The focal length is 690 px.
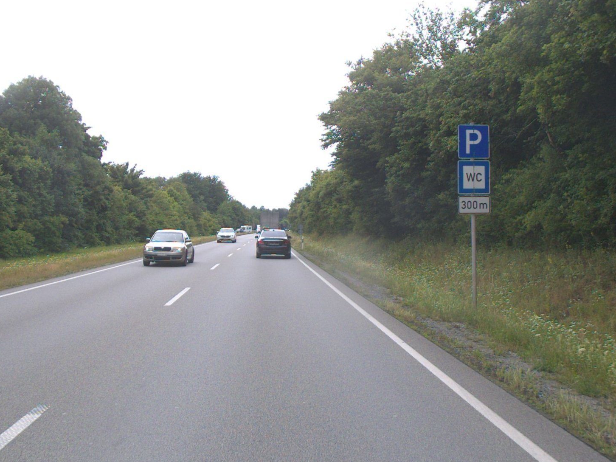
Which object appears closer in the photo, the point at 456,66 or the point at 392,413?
the point at 392,413

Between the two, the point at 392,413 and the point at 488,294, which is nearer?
the point at 392,413

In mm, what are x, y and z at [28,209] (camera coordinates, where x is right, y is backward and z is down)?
(-18322, -44194, -1380)

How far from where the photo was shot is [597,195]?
1484 cm

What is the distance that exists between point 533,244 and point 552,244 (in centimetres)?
137

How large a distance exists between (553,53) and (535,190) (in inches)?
210

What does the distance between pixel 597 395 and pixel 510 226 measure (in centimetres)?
1321

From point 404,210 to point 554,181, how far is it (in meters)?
16.7

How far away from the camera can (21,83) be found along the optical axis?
205 feet

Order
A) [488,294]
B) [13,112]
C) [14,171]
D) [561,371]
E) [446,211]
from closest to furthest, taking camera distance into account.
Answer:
[561,371] < [488,294] < [446,211] < [14,171] < [13,112]

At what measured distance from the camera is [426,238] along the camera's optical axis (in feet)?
103

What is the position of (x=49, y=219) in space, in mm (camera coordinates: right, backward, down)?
(-17760, -46250, -770)

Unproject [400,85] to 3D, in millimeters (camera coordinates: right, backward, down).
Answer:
(4458, -33099, -6674)

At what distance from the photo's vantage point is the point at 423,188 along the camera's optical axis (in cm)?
3014

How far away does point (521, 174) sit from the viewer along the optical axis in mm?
18277

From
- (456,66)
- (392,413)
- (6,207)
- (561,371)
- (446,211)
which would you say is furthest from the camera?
(6,207)

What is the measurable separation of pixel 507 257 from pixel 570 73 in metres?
7.52

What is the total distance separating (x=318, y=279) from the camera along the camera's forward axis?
20.9 metres

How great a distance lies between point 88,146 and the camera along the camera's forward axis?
67.2 m

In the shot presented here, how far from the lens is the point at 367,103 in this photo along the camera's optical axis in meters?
30.7

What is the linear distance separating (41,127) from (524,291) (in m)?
53.5

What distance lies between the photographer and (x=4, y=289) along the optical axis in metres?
16.5
